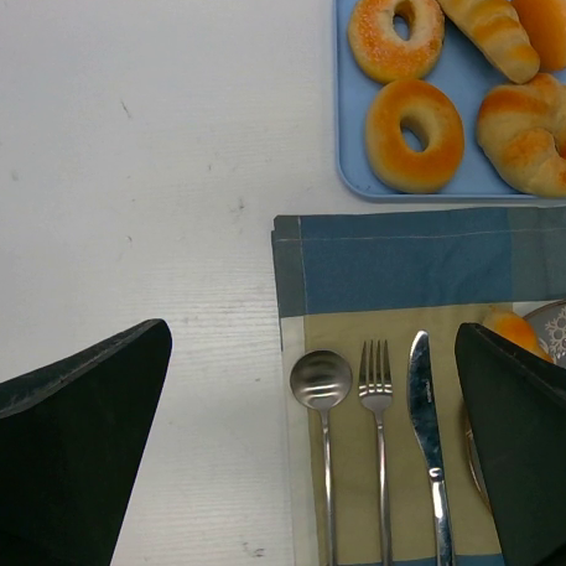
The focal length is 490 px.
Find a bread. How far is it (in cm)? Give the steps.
Pixel: (482, 14)
Endpoints: (470, 39), (509, 3)
Apparent size = sqrt((509 - 470)^2 + (39 - 3)^2) = 53 px
Actual size ≈ 4.2 cm
Depth = focal length * actual size / apparent size = 490 * 4.2 / 53 = 38.8 cm
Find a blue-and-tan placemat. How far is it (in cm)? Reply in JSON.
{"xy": [387, 275], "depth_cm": 40.1}
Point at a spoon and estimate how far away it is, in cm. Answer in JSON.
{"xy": [320, 379], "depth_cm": 36.9}
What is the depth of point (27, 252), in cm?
39.3
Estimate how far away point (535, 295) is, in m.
0.407
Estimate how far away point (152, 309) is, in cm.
39.0
